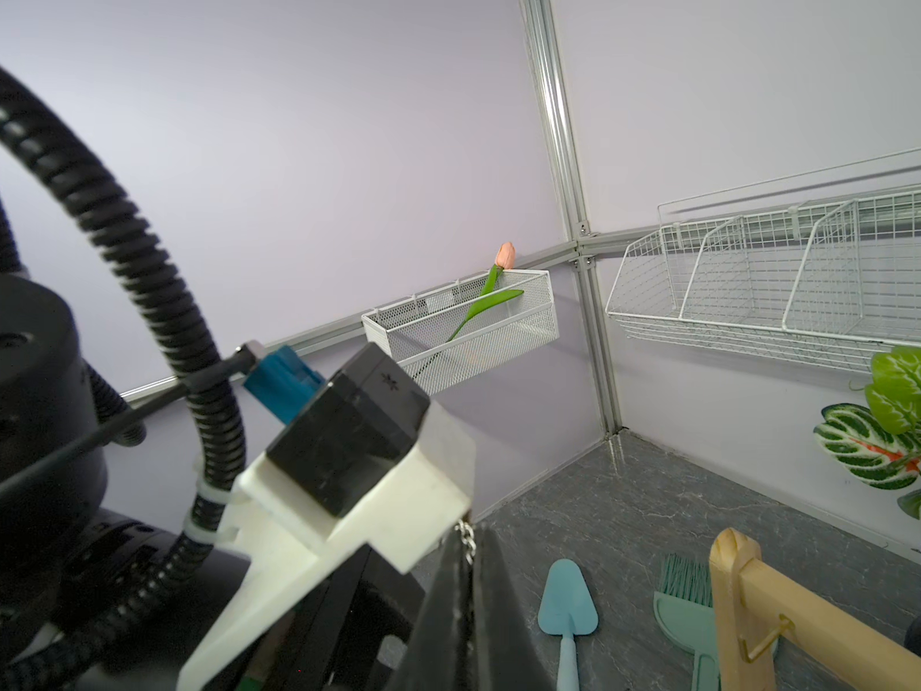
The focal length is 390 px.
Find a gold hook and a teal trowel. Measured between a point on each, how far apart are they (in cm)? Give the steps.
Gold hook: at (786, 625), depth ≈ 18.2 cm
Teal trowel: at (567, 612), depth ≈ 48.4 cm
Offset in the image plane ≈ 19.7 cm
Depth offset = 48.4 − 18.2 = 30.2 cm
Straight-line distance = √(offset in the image plane² + depth offset²) = √(19.7² + 30.2²) = 36.1 cm
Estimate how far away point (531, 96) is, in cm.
71.3
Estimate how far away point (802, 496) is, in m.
0.543
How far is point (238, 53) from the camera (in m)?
0.515
